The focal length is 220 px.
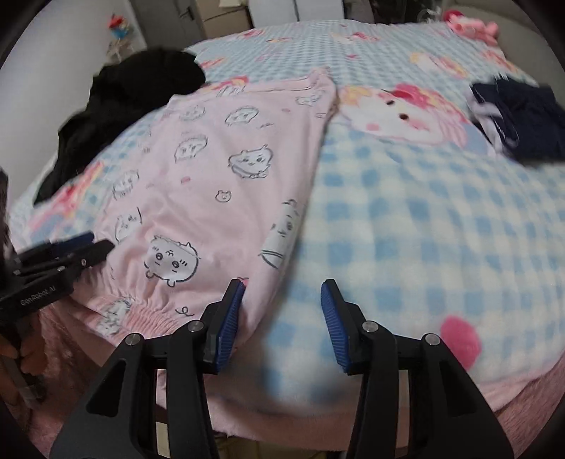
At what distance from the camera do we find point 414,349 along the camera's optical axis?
0.201 ft

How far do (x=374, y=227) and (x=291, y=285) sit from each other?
0.059m

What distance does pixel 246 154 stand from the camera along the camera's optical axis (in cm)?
18.0

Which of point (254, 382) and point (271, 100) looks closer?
point (254, 382)

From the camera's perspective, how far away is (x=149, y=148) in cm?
24.2

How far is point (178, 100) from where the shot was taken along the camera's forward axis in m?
0.292

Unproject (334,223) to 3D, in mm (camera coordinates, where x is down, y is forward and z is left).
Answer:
(-4, 129, -32)

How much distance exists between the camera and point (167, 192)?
0.543 feet

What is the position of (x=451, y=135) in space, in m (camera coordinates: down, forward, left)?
(-0.106, 0.169, -0.189)

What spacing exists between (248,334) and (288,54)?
0.588 metres

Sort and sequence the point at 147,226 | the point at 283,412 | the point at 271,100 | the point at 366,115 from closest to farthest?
the point at 283,412, the point at 147,226, the point at 366,115, the point at 271,100

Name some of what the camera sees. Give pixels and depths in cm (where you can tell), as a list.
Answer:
- dark navy garment [523, 120]
- blue-checked blanket [424, 226]: 11.2 cm

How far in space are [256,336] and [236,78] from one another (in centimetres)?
43.9

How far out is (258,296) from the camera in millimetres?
105

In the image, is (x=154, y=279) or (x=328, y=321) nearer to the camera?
(x=328, y=321)

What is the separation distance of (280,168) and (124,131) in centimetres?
38.0

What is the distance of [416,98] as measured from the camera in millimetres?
221

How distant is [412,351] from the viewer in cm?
6.0
